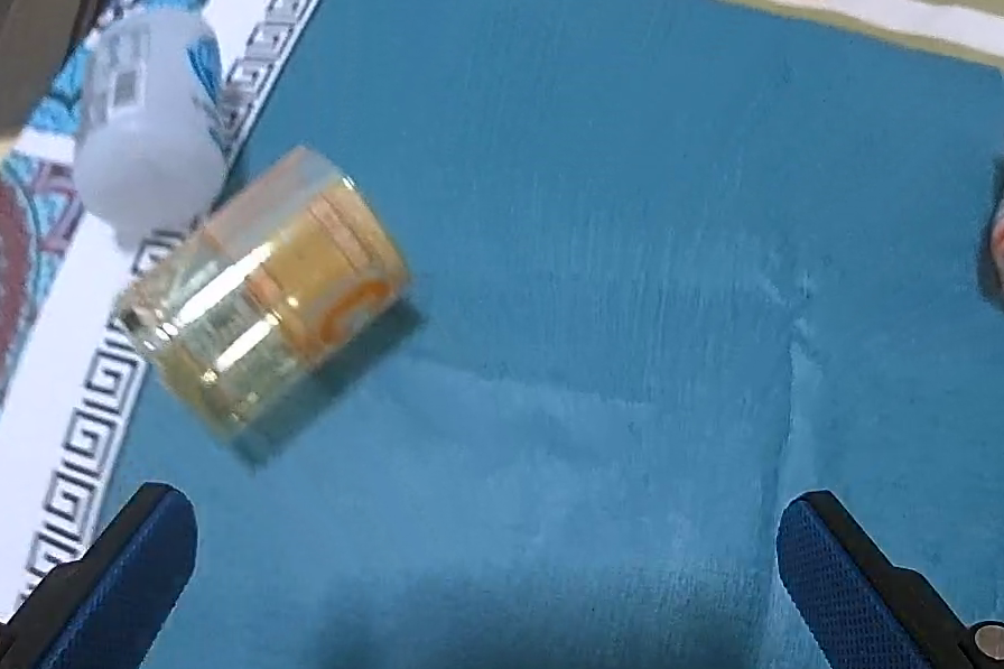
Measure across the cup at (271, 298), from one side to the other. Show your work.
Actual size: about 5.6 cm
Opposite edges: (205, 221), (326, 362)
Size in the image = sqrt((326 - 205)^2 + (362 - 221)^2) = 186 px
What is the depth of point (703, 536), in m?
0.204
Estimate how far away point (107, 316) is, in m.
0.242
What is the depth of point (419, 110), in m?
0.282
